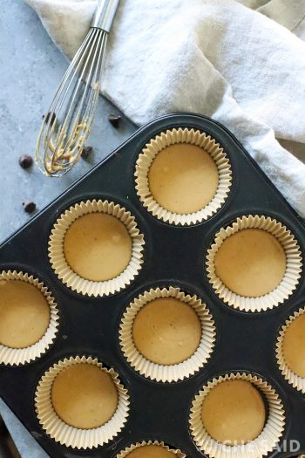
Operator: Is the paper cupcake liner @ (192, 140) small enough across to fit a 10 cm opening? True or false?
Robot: true
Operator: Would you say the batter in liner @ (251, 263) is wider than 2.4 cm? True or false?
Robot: true
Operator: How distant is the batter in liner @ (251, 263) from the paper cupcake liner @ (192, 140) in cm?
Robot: 9.9 cm
